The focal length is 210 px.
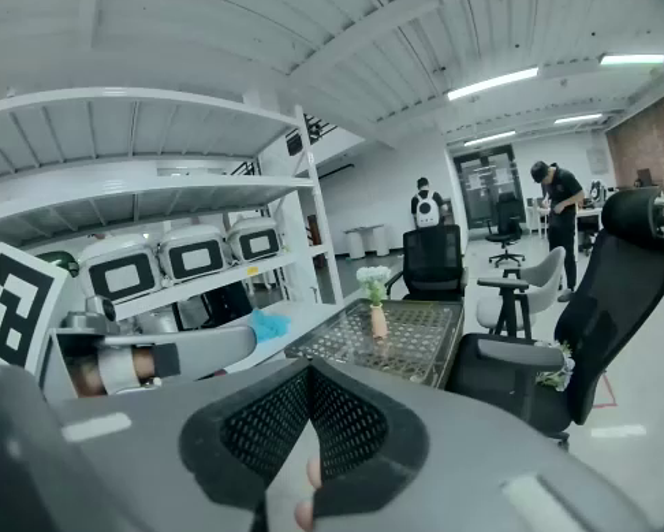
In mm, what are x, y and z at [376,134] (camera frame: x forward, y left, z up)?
(3147, -786, 2222)

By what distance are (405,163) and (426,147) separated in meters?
0.556

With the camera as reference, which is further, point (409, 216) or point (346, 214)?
point (346, 214)

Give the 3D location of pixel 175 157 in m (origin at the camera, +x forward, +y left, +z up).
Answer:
(1.054, 1.027, 0.723)

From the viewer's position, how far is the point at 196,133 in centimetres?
92.6

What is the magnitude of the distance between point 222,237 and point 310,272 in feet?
3.057

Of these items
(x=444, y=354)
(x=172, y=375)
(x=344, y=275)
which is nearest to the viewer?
(x=172, y=375)

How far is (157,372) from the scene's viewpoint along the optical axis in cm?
8.8

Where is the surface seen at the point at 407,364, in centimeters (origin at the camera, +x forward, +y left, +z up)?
(61.9, -24.8, -31.6)

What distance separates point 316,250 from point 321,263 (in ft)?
10.490

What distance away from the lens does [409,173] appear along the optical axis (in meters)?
3.962

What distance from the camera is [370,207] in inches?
178.63

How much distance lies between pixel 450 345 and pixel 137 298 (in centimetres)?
112.7

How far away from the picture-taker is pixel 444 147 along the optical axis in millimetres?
3653

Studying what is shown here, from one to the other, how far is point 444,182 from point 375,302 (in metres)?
3.949

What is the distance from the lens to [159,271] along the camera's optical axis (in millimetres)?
652

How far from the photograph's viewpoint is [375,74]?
1.892m

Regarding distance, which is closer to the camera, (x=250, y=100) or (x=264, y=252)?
(x=264, y=252)

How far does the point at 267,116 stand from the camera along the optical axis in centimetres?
96.5

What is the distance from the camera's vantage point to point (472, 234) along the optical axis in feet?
15.367

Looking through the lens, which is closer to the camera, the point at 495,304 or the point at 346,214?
the point at 495,304

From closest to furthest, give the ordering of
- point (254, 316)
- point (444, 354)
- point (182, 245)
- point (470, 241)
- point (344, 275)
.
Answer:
point (444, 354) → point (182, 245) → point (254, 316) → point (344, 275) → point (470, 241)

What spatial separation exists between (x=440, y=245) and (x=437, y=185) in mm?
2930
